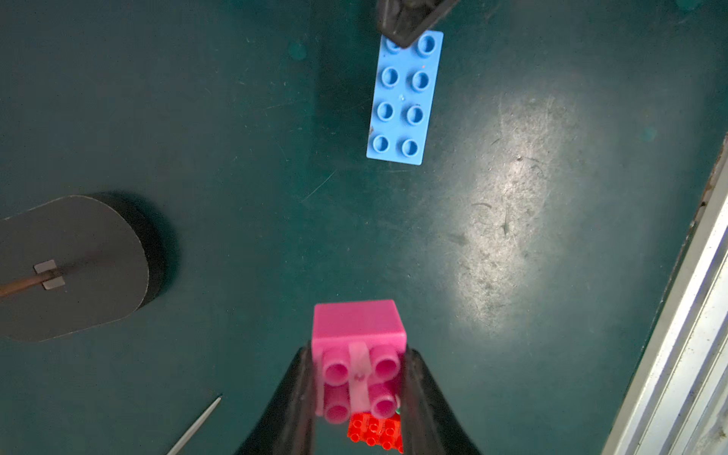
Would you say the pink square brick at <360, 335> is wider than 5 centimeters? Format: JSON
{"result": false}

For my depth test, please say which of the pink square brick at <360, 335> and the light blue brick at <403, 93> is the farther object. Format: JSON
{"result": "light blue brick"}

